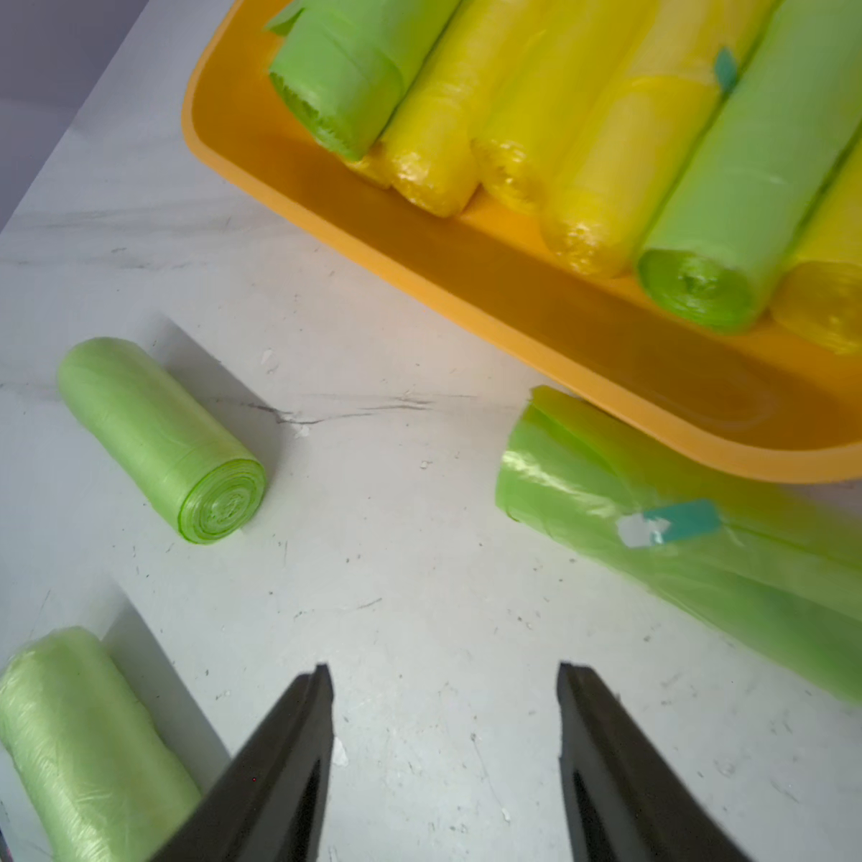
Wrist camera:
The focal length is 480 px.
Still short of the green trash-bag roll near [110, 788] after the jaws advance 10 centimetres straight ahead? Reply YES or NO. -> NO
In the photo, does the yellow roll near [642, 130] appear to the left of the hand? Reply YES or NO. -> NO
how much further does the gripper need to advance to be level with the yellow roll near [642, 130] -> Approx. 14.9 centimetres.
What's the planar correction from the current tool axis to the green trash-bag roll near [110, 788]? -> You'd move 14.6 centimetres left and 14.1 centimetres down.
